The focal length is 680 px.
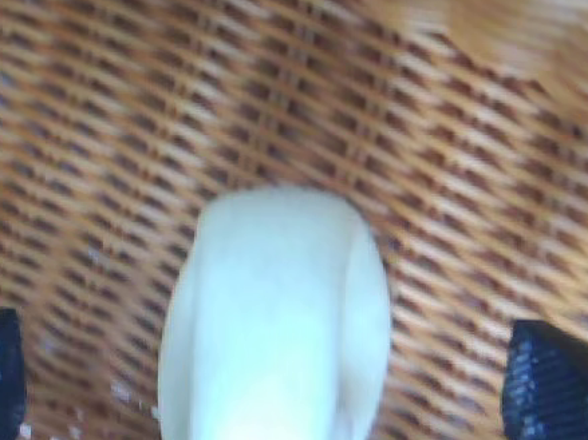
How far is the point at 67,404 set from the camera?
0.17 m

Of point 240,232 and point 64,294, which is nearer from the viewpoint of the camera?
point 240,232

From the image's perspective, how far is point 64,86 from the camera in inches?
6.23

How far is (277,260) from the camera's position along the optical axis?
123 millimetres

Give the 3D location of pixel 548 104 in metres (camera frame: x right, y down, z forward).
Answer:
(0.052, -0.024, 0.142)

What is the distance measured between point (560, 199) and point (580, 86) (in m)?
0.03

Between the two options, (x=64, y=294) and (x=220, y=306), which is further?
(x=64, y=294)

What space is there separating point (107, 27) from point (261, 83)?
0.04 m

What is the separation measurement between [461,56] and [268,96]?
4.2 centimetres

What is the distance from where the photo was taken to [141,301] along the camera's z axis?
0.547ft

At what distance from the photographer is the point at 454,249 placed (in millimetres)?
152

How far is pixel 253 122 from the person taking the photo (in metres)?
0.15

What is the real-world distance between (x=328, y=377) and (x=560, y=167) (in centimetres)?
6.6

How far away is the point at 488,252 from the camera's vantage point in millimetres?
151

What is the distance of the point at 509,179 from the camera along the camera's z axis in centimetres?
14.7

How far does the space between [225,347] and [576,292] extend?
0.08 m

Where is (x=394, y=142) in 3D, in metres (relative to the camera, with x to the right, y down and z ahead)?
(0.022, -0.017, 0.149)

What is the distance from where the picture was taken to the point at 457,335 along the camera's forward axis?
156 mm

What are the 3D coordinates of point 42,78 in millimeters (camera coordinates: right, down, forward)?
(-60, -34, 159)

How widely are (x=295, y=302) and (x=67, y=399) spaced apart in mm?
85
